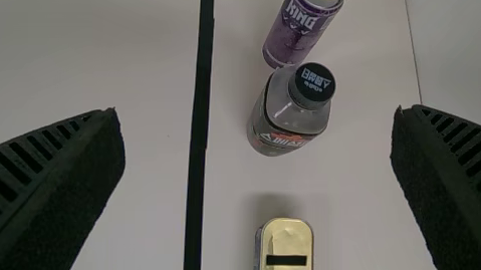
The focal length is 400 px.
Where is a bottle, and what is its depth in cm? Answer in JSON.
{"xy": [290, 113], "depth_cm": 36.6}
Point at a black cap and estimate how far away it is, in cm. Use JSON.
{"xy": [312, 83], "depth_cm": 34.6}
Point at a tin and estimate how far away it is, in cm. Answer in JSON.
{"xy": [283, 243], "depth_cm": 40.6}
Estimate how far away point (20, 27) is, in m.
0.459
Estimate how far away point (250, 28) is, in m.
0.541
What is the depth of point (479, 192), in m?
0.073
